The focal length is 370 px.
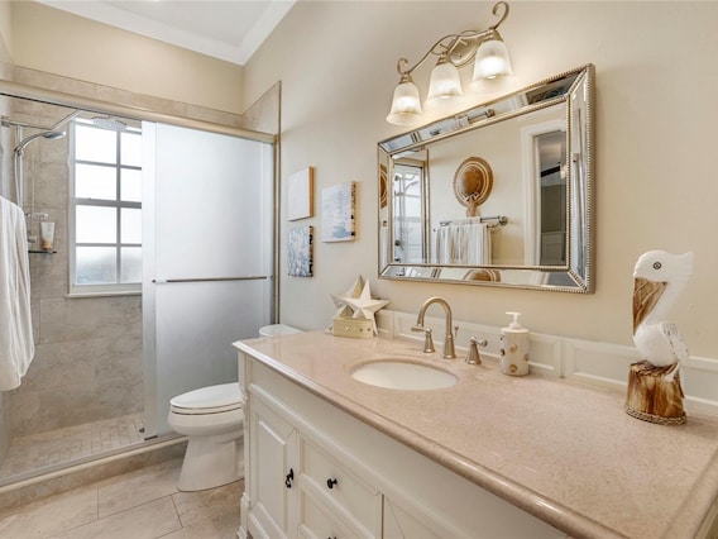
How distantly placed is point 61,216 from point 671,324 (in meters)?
3.35

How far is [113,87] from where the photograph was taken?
2.74m

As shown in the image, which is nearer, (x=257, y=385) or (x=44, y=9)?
(x=257, y=385)

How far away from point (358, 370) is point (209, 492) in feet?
4.44

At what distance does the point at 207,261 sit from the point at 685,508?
2467 mm

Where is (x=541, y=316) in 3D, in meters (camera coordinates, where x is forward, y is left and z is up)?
(1.12, -0.56, -0.15)

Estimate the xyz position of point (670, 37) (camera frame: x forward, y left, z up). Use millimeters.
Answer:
(856, -743, 553)

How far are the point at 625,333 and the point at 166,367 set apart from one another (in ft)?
7.76

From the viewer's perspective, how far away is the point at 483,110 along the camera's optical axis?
1267 millimetres

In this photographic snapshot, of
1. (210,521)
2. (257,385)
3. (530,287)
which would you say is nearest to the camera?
(530,287)

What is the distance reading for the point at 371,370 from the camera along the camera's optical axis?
4.37ft

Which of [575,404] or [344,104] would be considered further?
[344,104]

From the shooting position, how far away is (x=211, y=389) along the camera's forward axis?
2.23 meters

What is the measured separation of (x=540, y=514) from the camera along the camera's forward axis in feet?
1.66

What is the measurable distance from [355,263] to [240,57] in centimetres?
233

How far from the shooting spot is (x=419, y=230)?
5.07 feet

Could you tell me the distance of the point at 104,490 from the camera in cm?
206

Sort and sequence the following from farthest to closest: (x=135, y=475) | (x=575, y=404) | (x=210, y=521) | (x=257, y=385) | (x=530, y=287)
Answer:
(x=135, y=475) > (x=210, y=521) > (x=257, y=385) > (x=530, y=287) > (x=575, y=404)

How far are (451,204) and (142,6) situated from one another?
268 centimetres

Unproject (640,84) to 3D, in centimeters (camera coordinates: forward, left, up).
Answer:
(91, -71, 47)

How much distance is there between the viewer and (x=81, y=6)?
8.49 feet

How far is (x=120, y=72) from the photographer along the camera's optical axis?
9.05ft

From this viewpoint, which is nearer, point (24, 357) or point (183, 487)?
point (24, 357)
